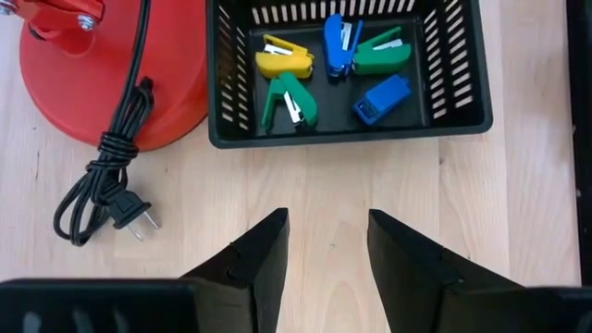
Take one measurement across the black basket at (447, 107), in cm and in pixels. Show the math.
True size ≈ 15.6 cm
Edge pixels: (208, 74), (485, 68)
Apparent size = √((485 − 208)² + (74 − 68)²) = 277 px
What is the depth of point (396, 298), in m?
0.080
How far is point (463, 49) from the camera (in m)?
0.176
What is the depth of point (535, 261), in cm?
20.6
